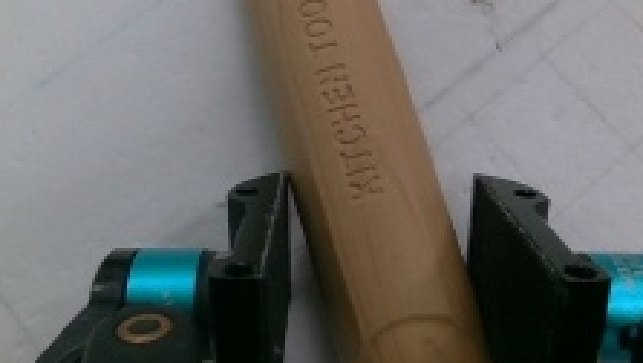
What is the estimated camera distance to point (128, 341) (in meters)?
0.065

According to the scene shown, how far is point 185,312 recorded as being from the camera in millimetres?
69

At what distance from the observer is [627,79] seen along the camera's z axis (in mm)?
120

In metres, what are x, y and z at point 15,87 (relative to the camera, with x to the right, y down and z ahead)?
(-0.058, -0.018, 0.118)

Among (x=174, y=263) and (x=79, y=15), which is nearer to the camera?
(x=174, y=263)

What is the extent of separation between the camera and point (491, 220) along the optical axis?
8.6 centimetres

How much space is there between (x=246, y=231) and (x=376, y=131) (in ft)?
0.103

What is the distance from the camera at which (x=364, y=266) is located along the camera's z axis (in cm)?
9.2

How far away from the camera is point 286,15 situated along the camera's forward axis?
10.6 cm

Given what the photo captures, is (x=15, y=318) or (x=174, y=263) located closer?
(x=174, y=263)

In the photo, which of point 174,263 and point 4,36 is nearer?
point 174,263

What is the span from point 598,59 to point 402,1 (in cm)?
3.9

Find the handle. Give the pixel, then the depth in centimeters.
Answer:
(358,139), 9.7 centimeters

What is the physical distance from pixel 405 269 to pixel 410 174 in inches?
0.58

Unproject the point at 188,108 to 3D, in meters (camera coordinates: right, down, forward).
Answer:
(-0.025, -0.014, 0.117)

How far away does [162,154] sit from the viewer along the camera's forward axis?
11.4 cm

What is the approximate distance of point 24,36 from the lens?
0.396ft
